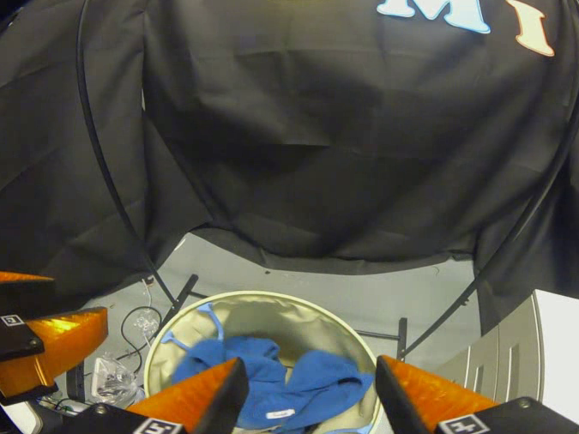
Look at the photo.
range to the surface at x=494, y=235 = 92 cm
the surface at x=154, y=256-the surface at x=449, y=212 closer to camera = the surface at x=449, y=212
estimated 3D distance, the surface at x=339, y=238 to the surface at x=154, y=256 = 84 cm
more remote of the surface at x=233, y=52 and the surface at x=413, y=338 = the surface at x=413, y=338
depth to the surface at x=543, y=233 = 72 cm
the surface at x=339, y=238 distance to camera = 104 cm
